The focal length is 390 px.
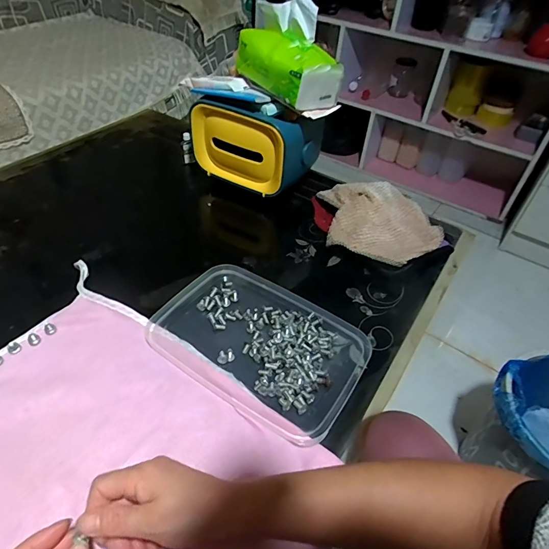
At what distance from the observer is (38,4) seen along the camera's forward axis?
5.917 ft

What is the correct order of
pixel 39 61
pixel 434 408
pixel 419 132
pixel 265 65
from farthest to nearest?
pixel 419 132
pixel 39 61
pixel 434 408
pixel 265 65

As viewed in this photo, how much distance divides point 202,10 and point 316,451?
6.478ft

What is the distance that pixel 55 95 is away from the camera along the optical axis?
1.215m

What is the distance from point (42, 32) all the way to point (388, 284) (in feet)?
6.262

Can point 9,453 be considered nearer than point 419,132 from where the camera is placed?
Yes

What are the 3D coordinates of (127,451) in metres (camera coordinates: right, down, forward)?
(-0.137, 0.165, 0.360)

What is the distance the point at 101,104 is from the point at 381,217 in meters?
1.195

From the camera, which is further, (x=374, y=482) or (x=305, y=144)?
(x=305, y=144)

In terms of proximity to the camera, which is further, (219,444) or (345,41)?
(345,41)

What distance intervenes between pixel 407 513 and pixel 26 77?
1545mm

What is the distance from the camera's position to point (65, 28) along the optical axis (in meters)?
1.740

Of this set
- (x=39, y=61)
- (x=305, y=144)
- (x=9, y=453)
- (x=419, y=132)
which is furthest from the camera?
(x=419, y=132)

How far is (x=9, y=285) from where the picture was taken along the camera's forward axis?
1.661ft

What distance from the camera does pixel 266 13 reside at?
0.598 meters

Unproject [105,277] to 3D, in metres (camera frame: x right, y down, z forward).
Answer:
(-0.226, 0.004, 0.518)

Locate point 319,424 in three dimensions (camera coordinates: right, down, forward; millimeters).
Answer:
(45, 152, 393)

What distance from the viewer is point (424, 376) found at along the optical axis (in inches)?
44.22

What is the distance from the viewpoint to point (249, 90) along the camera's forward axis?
630 millimetres

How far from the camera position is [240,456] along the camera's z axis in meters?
0.372

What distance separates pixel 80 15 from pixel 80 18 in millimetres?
45

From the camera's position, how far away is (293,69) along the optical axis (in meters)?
0.538

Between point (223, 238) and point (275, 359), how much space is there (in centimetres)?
41.4
